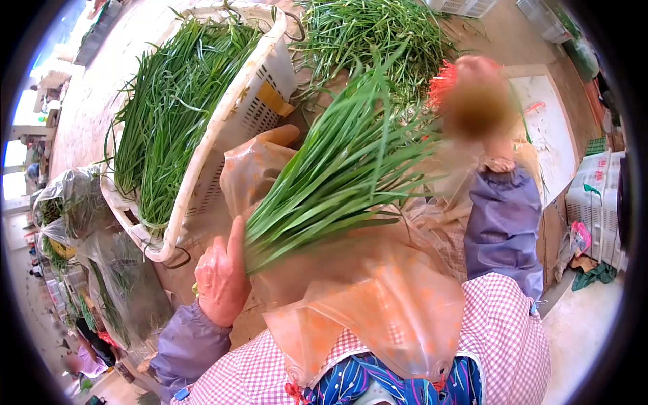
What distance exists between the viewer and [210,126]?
33.8cm

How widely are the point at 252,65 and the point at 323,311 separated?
0.415 m

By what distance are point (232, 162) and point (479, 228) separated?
15.05 inches

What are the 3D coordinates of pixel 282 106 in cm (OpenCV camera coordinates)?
(-11.5, -31.5, 60.6)

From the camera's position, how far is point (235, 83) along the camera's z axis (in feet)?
1.058

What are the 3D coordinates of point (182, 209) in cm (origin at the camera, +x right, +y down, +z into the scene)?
(-28.4, 0.9, 36.7)

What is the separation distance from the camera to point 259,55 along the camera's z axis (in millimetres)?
316

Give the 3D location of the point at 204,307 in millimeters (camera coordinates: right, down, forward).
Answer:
(-159, 143, 231)

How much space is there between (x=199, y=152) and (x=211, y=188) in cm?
15.3

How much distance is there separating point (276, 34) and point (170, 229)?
18.48 inches

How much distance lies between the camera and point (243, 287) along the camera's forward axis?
259mm

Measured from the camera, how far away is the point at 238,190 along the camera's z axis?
291 millimetres

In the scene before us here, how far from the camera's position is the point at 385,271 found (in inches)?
8.64

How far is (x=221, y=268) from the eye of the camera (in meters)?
0.243

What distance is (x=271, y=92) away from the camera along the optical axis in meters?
0.490

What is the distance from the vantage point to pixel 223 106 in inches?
13.08
